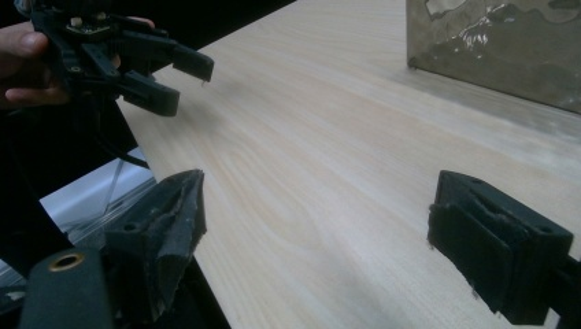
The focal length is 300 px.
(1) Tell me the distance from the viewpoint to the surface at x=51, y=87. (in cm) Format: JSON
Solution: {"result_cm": 25.9}
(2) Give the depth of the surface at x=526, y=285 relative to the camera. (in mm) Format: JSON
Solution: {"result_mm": 64}
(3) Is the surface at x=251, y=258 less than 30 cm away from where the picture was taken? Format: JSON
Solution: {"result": true}
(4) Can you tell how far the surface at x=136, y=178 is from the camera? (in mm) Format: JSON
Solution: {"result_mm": 1389}
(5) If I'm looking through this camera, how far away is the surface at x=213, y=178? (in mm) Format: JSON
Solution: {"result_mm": 248}
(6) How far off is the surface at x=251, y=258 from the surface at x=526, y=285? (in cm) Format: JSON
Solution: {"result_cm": 14.4}
